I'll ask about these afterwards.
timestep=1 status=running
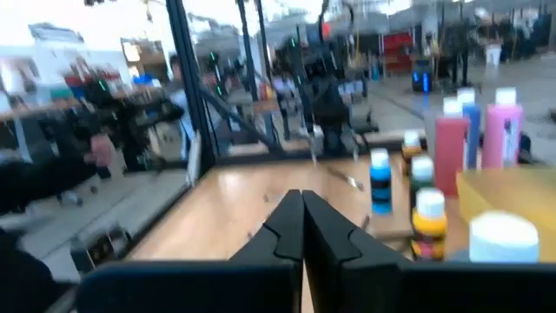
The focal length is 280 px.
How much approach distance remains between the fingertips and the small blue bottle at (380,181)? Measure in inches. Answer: It's 12.2 inches.
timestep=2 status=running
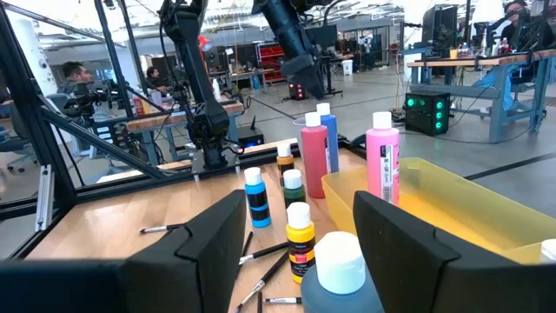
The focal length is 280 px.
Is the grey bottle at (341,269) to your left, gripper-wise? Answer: No.
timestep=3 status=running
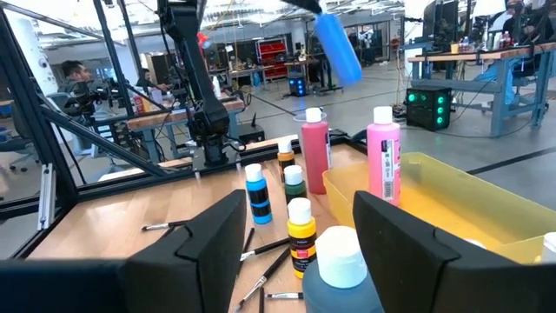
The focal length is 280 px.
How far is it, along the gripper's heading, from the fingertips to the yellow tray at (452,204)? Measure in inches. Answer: Around 11.2 inches to go.
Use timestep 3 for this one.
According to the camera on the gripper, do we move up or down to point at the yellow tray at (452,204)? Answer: It's down.
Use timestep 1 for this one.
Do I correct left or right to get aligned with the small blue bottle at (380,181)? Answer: That's right.
